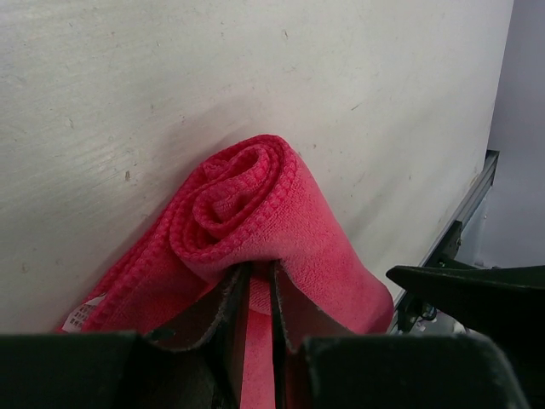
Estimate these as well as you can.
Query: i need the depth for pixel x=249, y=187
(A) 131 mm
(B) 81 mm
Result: A
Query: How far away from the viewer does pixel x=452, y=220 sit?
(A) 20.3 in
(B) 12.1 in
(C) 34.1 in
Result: A
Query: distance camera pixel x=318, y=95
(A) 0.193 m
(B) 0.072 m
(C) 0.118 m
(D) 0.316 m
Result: A
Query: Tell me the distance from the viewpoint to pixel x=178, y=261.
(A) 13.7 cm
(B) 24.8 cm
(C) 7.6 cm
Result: A
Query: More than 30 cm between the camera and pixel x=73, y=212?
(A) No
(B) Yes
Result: A
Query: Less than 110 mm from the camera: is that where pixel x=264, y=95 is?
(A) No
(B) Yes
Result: A
